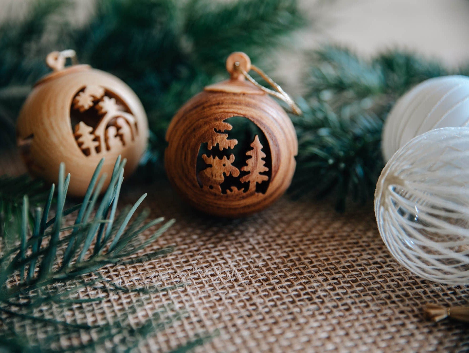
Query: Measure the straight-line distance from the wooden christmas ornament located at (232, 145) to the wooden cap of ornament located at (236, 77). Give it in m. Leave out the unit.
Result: 0.032
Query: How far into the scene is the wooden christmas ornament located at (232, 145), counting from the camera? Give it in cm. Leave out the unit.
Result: 21.1
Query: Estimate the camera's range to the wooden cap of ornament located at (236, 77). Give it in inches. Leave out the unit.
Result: 8.9
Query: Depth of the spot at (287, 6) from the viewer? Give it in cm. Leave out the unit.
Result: 28.0
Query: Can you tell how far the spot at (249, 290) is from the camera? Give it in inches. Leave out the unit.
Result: 7.6
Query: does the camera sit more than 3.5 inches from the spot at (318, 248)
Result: yes
